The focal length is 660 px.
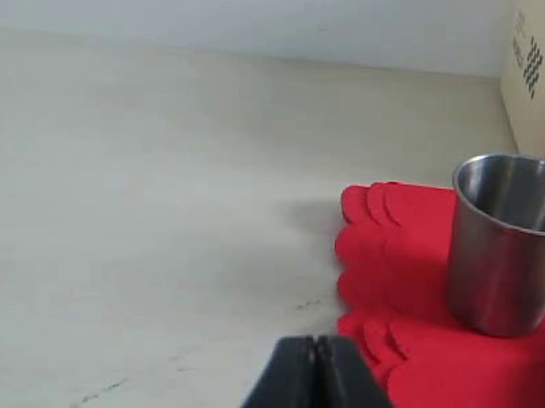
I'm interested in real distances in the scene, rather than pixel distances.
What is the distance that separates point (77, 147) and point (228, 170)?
0.385 feet

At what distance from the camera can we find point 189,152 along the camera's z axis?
519 mm

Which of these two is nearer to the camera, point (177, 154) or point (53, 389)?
point (53, 389)

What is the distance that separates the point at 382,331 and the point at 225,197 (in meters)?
0.164

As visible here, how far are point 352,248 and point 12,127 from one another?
0.296m

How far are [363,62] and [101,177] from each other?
307mm

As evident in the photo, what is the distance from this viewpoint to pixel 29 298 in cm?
38.1

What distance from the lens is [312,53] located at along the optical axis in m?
0.670

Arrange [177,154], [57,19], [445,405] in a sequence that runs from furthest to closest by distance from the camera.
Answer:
[57,19], [177,154], [445,405]

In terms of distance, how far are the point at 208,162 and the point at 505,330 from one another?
9.99 inches

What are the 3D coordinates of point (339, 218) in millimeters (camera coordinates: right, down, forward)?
(46, 10, 454)

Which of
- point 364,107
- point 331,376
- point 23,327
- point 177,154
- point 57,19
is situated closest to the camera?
point 331,376

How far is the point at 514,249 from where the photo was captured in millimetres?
316

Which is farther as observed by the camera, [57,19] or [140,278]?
[57,19]

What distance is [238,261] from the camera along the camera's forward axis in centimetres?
41.1

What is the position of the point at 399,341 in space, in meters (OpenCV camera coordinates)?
(0.068, 0.074, 0.351)

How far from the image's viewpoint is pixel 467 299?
0.355 metres

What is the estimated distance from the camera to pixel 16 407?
321mm

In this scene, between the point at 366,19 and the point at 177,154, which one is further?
the point at 366,19

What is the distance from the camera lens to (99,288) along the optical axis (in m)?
0.388

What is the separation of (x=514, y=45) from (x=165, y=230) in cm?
36.0

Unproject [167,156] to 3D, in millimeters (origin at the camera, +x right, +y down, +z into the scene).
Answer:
(-79, -36, 512)

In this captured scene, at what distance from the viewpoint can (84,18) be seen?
2.236 ft
